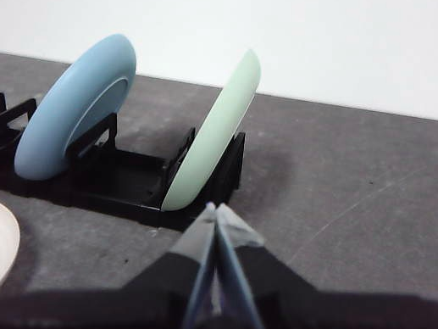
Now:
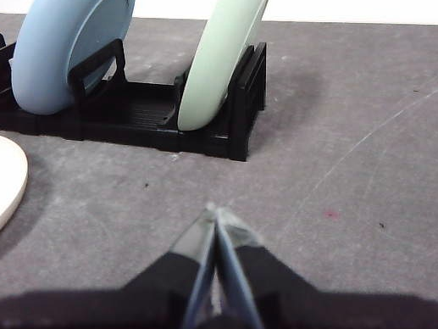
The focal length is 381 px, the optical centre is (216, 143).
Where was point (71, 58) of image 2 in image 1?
[71, 137]
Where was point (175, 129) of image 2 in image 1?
[158, 207]
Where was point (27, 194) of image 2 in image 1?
[16, 262]
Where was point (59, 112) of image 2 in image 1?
[51, 178]
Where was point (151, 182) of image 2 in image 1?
[130, 258]
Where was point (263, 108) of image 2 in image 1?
[237, 187]
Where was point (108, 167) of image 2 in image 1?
[92, 238]
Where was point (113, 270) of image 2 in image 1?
out of view
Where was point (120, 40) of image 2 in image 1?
[115, 113]
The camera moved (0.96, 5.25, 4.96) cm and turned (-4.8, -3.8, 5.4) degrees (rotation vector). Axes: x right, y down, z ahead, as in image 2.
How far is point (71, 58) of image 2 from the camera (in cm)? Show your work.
In image 1: (71, 137)
Lens distortion: small
With the camera's turn undone = (71, 137) rotated by (4.8, 3.8, -5.4) degrees = (97, 118)
Parallax in y = 118 - 58 = 60 px
Pixels from centre = 118 - 143 = -25 px
Depth = (focal length · move down - pixels from centre · move ahead) / parallax = (381 · 5.25 - (-25) · 4.96) / 60 = (2000.25 - (-124)) / 60 = 2124.25 / 60 = 35.4 cm
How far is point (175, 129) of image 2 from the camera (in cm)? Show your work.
In image 1: (158, 207)
Lens distortion: small
With the camera's turn undone = (158, 207) rotated by (4.8, 3.8, -5.4) degrees = (189, 178)
Parallax in y = 178 - 129 = 49 px
Pixels from centre = 178 - 143 = 35 px
Depth = (focal length · move down - pixels from centre · move ahead) / parallax = (381 · 5.25 - 35 · 4.96) / 49 = (2000.25 - 173.6) / 49 = 1826.65 / 49 = 37.3 cm
